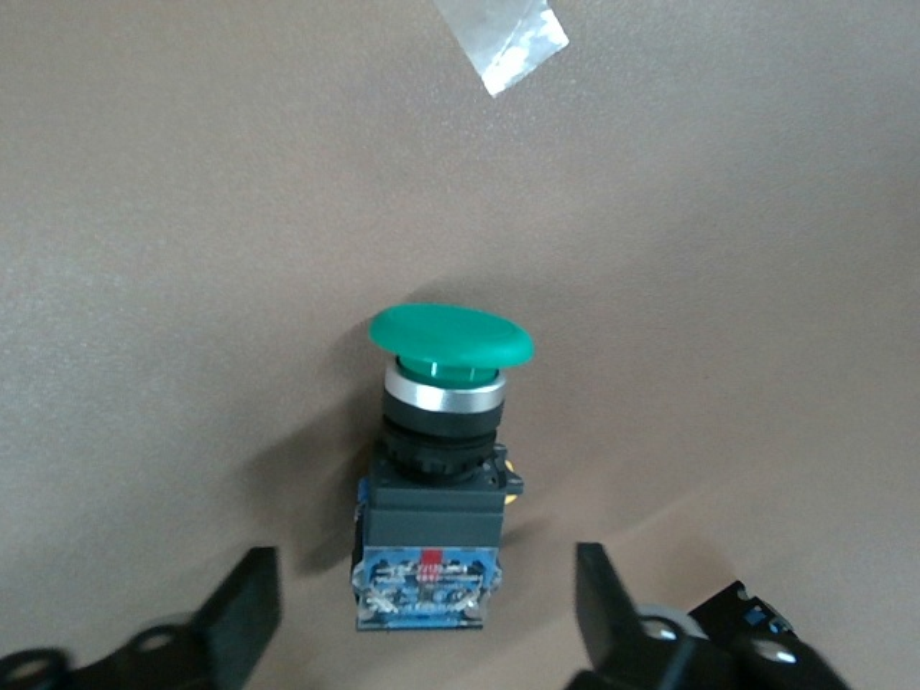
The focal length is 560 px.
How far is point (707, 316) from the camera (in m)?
0.162
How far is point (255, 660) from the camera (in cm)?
13.6
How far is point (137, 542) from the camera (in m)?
0.149
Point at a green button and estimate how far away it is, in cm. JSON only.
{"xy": [449, 345], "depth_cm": 12.3}
